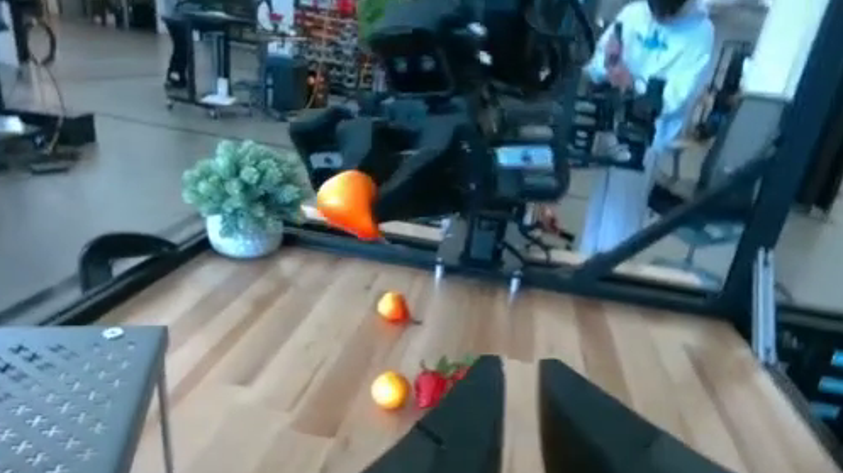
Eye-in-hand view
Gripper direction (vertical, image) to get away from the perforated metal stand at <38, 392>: up.
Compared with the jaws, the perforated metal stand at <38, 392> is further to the left in the image.
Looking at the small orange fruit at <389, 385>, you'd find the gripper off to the right in this shot.
